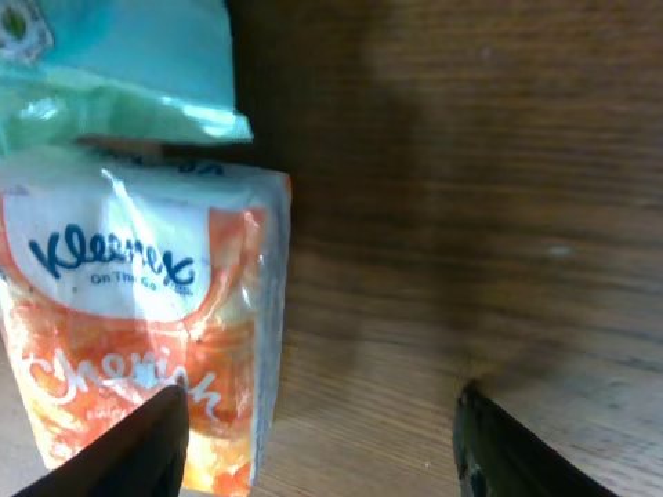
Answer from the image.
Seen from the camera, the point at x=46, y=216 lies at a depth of 7.5cm.
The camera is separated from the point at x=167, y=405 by 8.3cm.
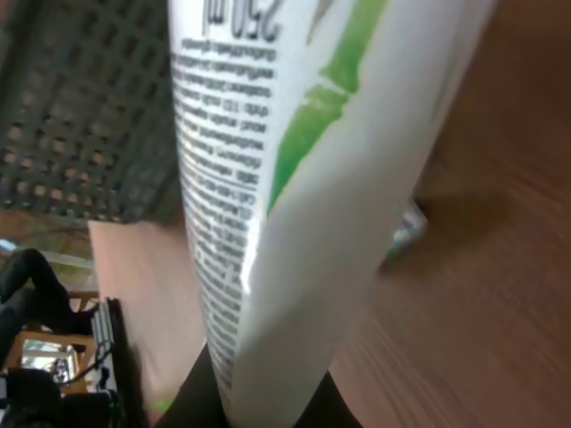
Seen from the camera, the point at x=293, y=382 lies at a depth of 6.6cm.
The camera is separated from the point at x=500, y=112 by 28.3cm.
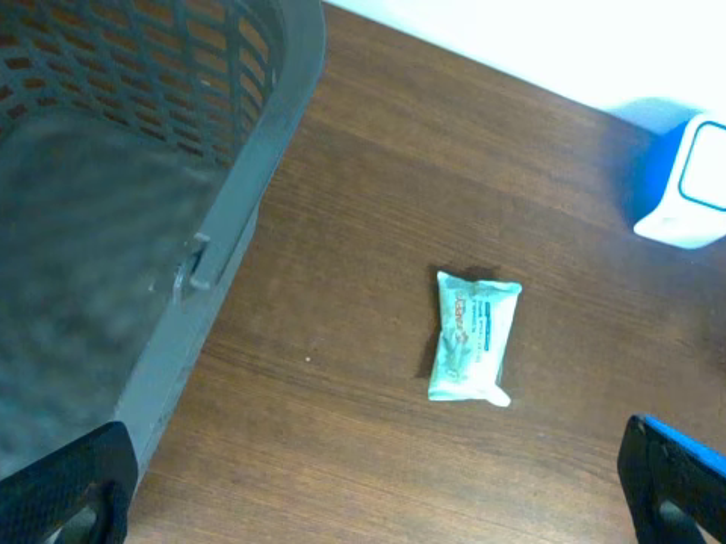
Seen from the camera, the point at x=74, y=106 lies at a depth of 47.5cm.
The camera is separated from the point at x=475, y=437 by 48.2cm.
